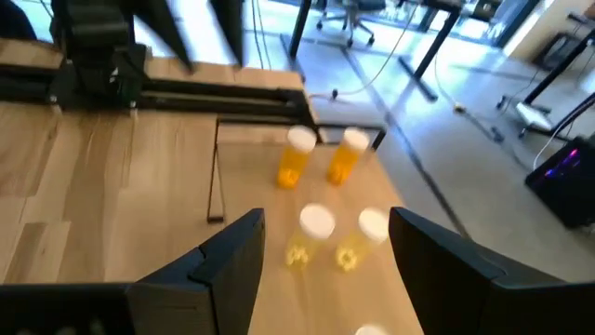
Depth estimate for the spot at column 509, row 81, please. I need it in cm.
387.4 cm.

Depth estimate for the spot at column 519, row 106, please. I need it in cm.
300.2 cm.

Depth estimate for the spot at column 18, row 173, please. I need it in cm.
38.4 cm.

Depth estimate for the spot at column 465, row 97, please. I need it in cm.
313.9 cm.

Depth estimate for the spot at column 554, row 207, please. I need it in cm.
218.3 cm.

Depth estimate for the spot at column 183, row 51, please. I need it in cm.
23.3 cm.

